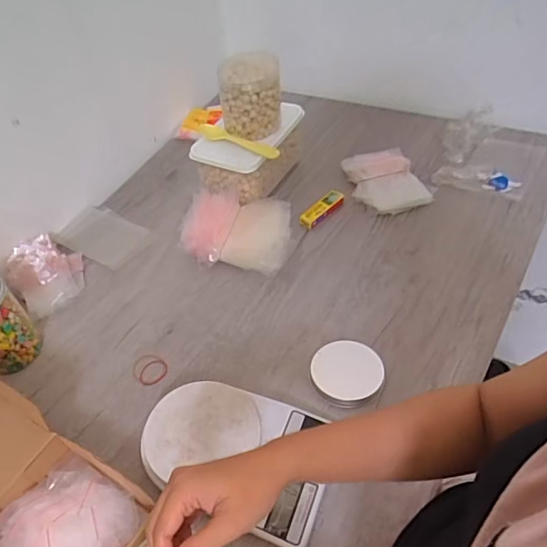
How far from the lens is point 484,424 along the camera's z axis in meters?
0.387

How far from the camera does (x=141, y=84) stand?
0.777 metres

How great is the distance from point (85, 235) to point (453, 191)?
638 millimetres

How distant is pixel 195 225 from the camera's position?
0.764 metres

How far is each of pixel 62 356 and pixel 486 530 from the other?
0.596 m

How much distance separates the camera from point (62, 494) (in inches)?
18.89

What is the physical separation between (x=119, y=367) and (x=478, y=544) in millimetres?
518

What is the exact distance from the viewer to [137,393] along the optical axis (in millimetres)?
612

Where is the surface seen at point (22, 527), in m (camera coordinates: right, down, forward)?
(-0.271, 0.274, 0.445)

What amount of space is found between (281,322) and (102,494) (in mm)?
337

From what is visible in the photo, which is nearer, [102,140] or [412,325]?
[412,325]

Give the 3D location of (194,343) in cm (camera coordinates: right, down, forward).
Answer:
(-11.6, 10.4, 66.7)

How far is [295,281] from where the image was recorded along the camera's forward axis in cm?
74.8

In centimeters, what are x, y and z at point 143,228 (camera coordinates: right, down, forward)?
(-24.0, -7.8, 85.4)

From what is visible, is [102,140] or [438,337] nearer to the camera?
[438,337]

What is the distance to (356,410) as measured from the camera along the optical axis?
1.905 ft

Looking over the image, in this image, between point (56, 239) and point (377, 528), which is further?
point (56, 239)

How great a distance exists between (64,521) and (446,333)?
1.754ft

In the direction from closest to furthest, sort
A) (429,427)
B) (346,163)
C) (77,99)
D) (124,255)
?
(429,427) → (77,99) → (124,255) → (346,163)

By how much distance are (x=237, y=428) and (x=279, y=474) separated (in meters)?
0.211

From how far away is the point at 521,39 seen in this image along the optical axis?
3.231 feet

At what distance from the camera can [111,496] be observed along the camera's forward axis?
485 millimetres

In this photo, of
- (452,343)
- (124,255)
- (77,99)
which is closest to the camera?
(452,343)
